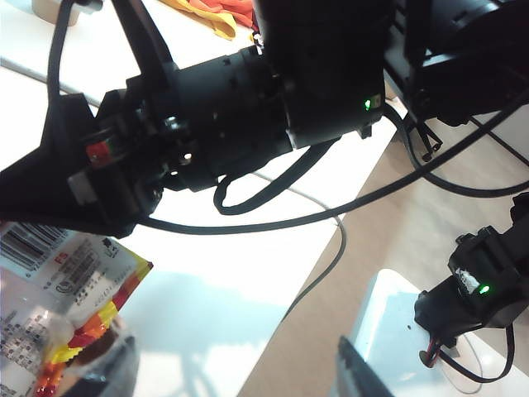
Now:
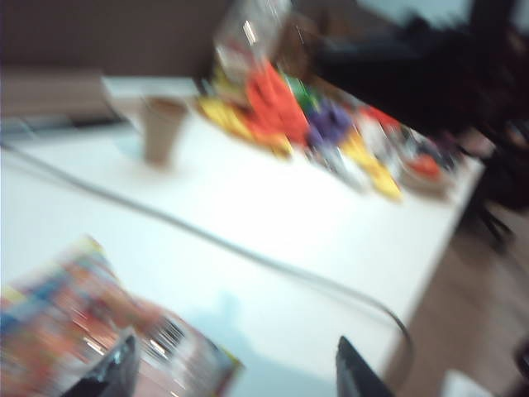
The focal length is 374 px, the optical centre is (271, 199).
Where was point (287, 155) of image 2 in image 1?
[229, 34]
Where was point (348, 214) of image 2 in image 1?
hidden
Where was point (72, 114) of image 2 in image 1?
out of view
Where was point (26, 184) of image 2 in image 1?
out of view
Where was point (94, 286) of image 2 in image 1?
out of view
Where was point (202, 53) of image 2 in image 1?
out of view
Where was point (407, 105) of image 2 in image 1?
moved
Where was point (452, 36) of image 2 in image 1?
moved
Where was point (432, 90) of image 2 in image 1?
moved
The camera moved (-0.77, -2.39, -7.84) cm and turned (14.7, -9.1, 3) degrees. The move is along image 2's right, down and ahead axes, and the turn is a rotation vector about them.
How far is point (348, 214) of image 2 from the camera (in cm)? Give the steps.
Match in image 1: hidden, so can't triangulate
Depth ≈ 76.3 cm
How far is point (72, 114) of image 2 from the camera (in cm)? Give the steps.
Match in image 1: out of view, so can't triangulate
Depth ≈ 66.8 cm
